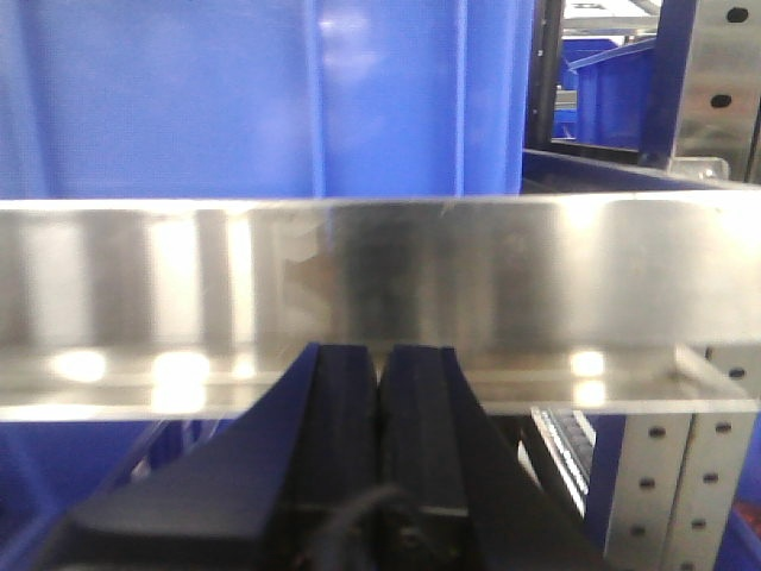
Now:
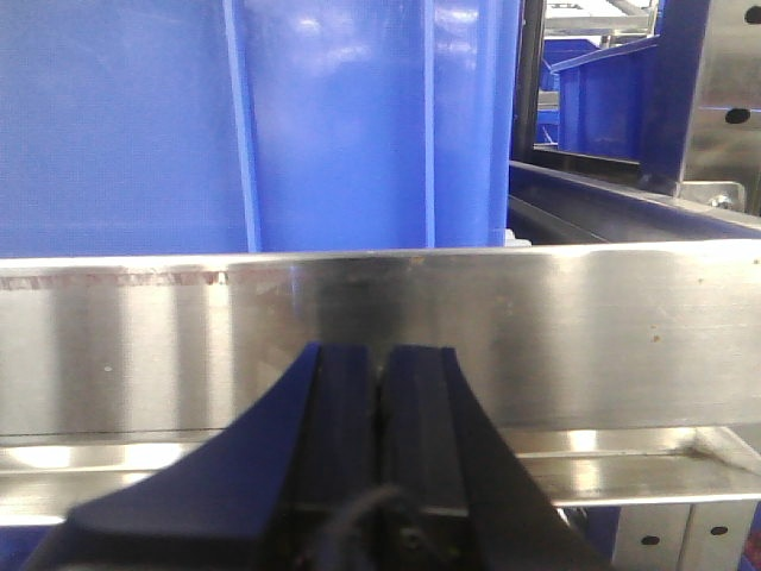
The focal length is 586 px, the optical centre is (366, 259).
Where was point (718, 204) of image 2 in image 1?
[705, 176]
